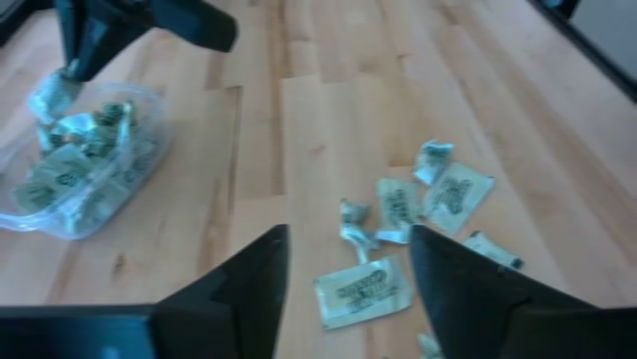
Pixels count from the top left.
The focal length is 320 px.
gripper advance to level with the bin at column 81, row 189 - 11.6 centimetres
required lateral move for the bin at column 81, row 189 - Left
